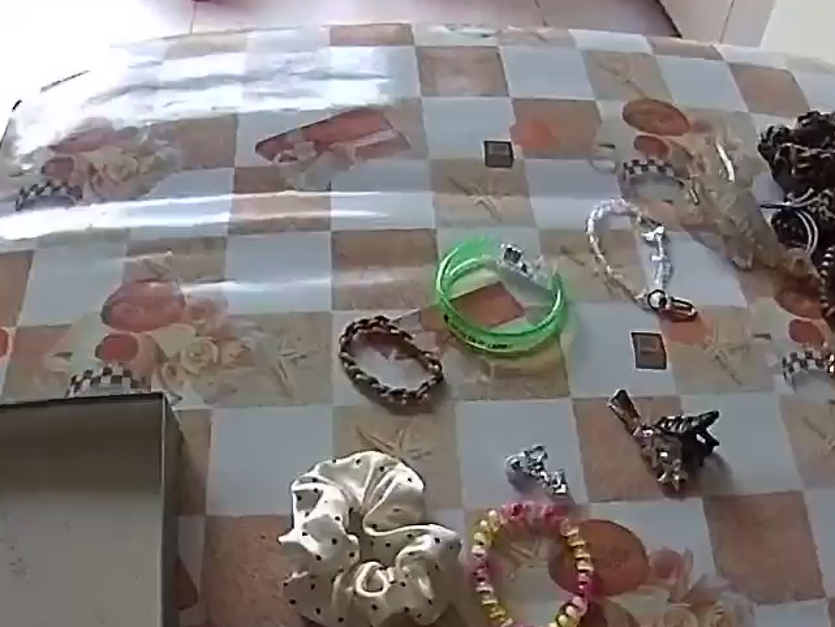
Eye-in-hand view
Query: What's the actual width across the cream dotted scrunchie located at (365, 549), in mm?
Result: Close to 71 mm.
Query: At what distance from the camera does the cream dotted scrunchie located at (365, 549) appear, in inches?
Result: The cream dotted scrunchie located at (365, 549) sits about 15.2 in away.
